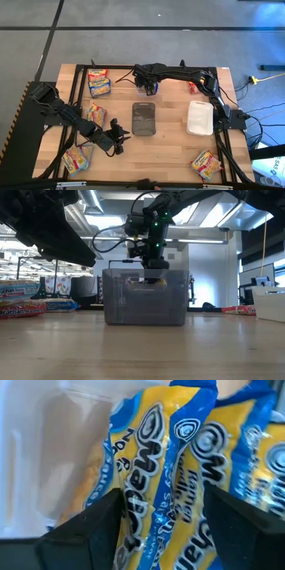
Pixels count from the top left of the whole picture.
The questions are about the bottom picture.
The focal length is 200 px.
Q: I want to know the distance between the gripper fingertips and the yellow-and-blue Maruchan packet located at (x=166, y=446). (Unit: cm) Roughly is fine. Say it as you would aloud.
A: three centimetres
